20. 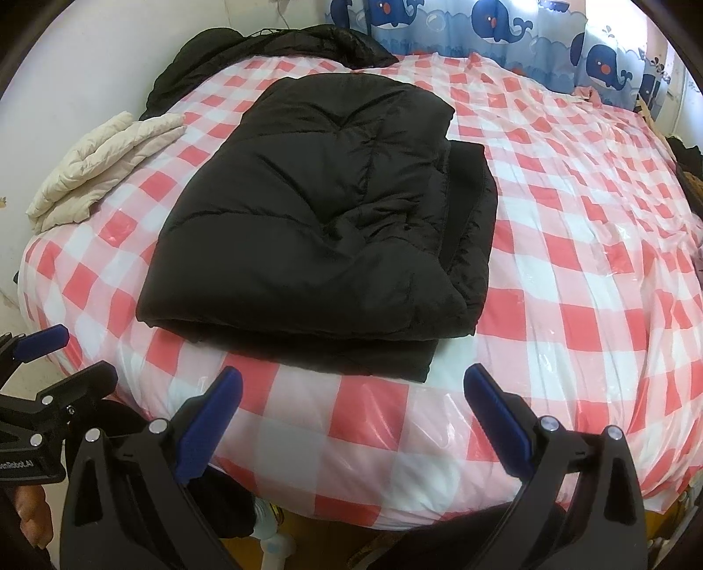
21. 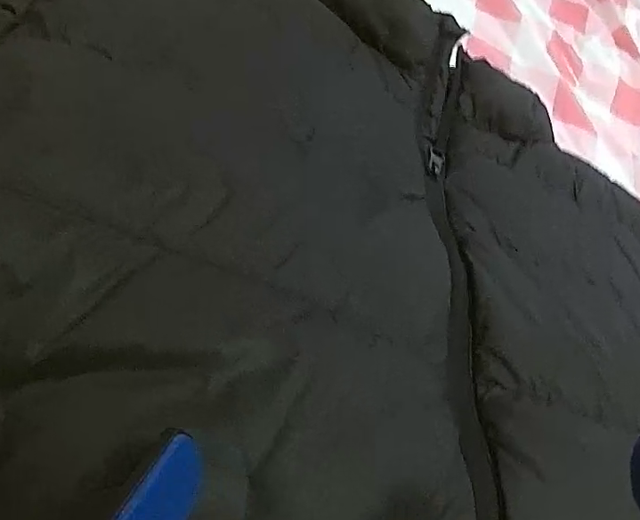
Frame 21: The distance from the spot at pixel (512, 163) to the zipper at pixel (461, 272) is 165 millimetres.
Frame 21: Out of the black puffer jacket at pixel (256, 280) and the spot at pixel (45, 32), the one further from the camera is the spot at pixel (45, 32).
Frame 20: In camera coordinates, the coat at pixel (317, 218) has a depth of 183 millimetres.
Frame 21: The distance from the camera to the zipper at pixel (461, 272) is 238 millimetres.
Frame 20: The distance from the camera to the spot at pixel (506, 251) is 275 millimetres.
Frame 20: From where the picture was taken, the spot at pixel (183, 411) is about 74 millimetres away.
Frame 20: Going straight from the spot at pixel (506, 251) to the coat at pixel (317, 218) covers 223 millimetres.
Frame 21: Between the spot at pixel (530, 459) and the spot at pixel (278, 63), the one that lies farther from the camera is the spot at pixel (278, 63).
